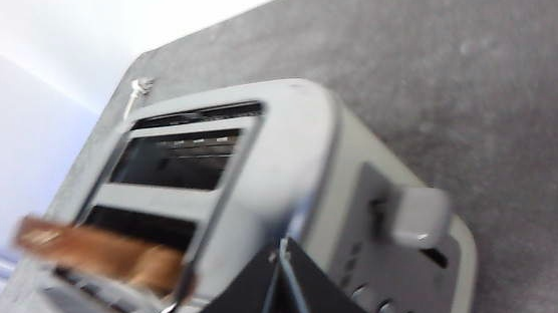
In the left-right direction, how far is the toaster @ (229, 190) from the fingers?
(A) 2.5 centimeters right (B) 2.5 centimeters left
Answer:
(B)
